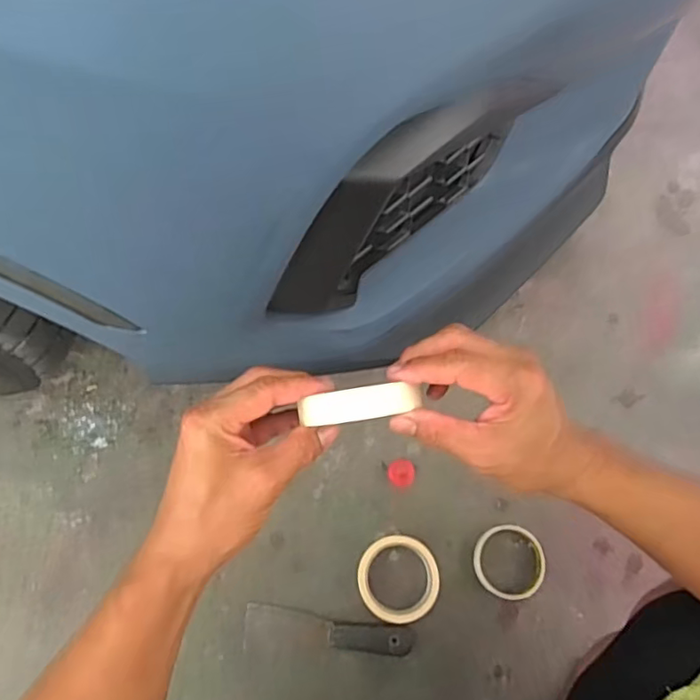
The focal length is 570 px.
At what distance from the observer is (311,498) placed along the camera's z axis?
73.8 centimetres

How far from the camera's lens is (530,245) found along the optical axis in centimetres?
65.8

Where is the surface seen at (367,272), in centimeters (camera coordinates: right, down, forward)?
(1.7, -7.5, 55.6)

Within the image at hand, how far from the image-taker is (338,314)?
54.9 centimetres

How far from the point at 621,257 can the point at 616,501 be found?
578mm

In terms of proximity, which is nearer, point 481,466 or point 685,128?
point 481,466

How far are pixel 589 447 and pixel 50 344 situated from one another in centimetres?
47.5

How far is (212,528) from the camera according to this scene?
331mm

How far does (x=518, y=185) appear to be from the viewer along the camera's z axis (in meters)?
0.61

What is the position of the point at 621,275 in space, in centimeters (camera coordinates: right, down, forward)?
(39.4, -10.8, 83.4)

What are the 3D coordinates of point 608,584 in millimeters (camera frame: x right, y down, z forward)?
(319, 290, 711)

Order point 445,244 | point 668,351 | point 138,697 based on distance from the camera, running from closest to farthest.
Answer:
point 138,697, point 445,244, point 668,351

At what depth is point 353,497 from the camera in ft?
2.44

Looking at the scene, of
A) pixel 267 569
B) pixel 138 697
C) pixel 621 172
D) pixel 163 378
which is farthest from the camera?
pixel 621 172

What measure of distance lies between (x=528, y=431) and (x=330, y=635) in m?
0.46

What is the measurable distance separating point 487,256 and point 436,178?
129 mm

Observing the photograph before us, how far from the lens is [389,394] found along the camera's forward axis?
0.36 meters

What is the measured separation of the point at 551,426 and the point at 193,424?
214 mm

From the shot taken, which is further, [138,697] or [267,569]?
[267,569]

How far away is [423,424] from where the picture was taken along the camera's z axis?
0.36 m

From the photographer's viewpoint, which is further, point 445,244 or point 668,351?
point 668,351

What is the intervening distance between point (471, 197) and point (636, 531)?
0.36m

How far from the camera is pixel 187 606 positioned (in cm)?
33.1
